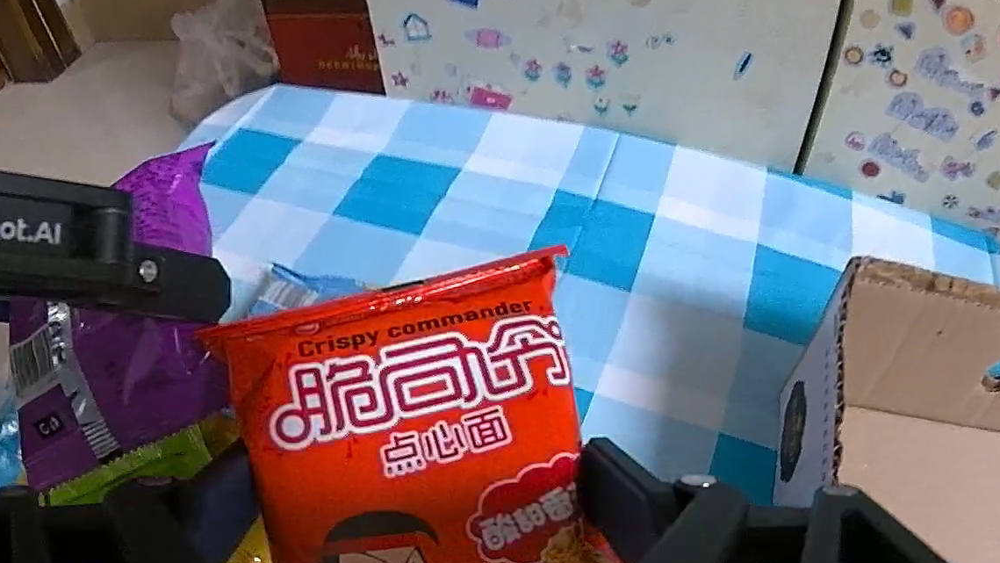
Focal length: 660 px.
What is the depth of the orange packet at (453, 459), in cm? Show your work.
True size ≈ 6.2 cm
Endpoints: (261, 504), (578, 430)
Apparent size = √((578 - 261)² + (504 - 430)²) = 326 px
Distance = focal length × true size / apparent size = 660 × 6.2 / 326 = 12.6 cm
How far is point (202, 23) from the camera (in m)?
0.754
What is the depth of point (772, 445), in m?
0.238
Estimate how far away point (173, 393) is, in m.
0.167
